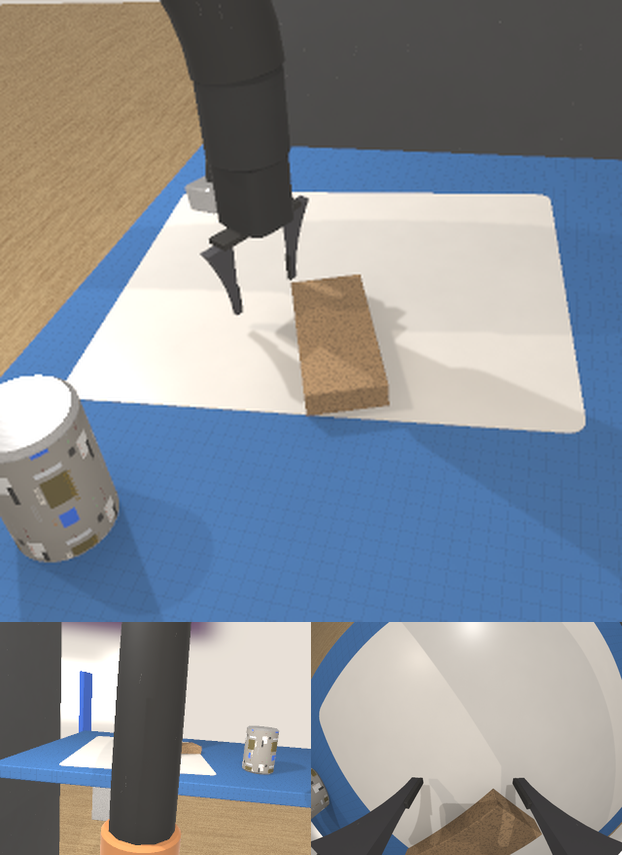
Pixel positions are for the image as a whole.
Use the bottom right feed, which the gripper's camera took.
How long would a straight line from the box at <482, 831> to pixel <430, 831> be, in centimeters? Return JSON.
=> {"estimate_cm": 6.7}
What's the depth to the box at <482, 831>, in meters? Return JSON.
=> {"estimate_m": 0.087}
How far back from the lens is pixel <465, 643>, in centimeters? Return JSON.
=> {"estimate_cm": 8.3}
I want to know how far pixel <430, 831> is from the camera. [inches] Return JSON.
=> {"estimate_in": 4.7}
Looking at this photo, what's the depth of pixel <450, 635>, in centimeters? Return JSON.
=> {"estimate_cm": 8.2}
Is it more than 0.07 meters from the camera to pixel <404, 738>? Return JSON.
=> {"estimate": true}
